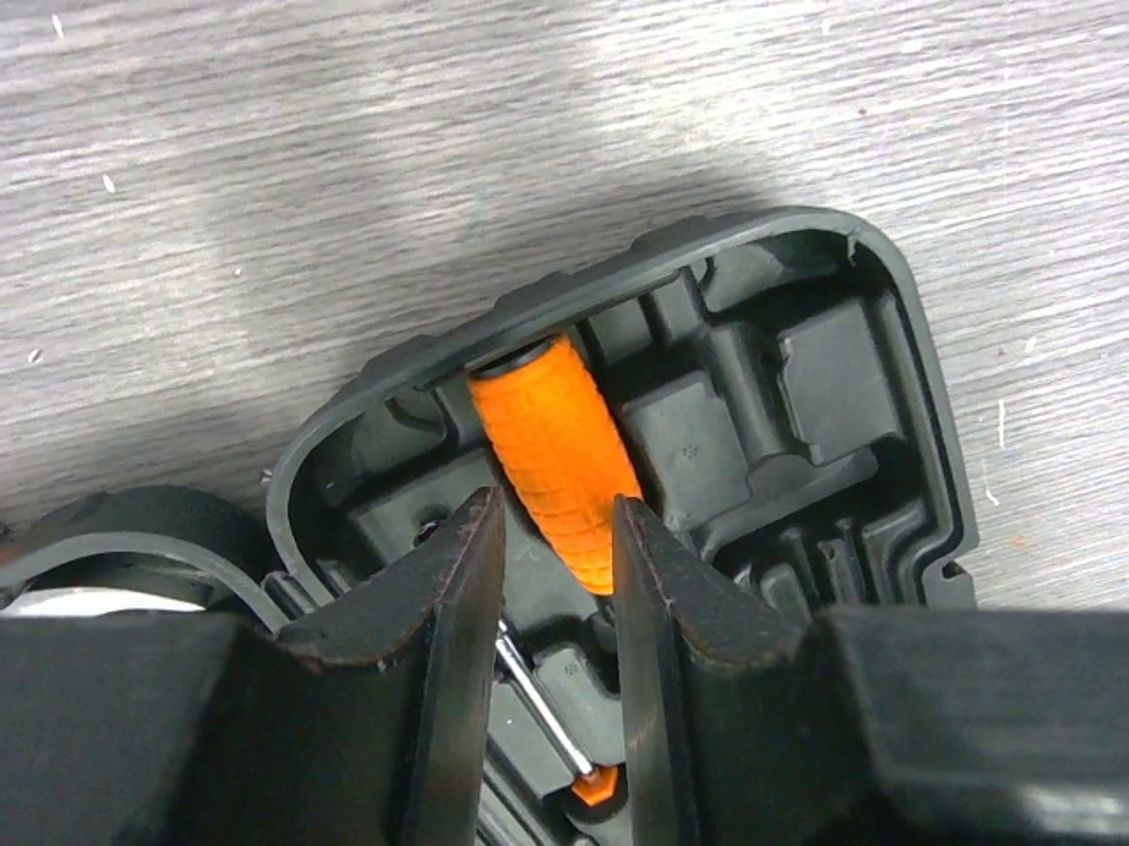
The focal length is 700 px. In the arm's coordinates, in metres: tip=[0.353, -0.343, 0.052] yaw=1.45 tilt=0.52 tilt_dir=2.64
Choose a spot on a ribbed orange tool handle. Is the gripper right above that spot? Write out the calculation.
Ribbed orange tool handle: pixel (547, 418)
Where the gripper would land: (553, 500)
Gap right in the image ≈ -0.001 m
Gap up in the image ≈ 0.019 m
Image right, in the arm's axes = (cos(yaw), sin(yaw)) = (cos(1.45), sin(1.45)) = (0.121, 0.993)
Image up, in the arm's axes = (-sin(yaw), cos(yaw)) = (-0.993, 0.121)
Move = gap right × image right + gap up × image up = -0.001 × (0.121, 0.993) + 0.019 × (-0.993, 0.121) = (-0.019, 0.001) m
Goal = tip + move = (0.353, -0.343) + (-0.019, 0.001) = (0.334, -0.342) m
Length of the move = √((-0.019)² + 0.001²) = 0.019 m
Lined up (within 0.02 m)? 0.019 < 0.02, so yes
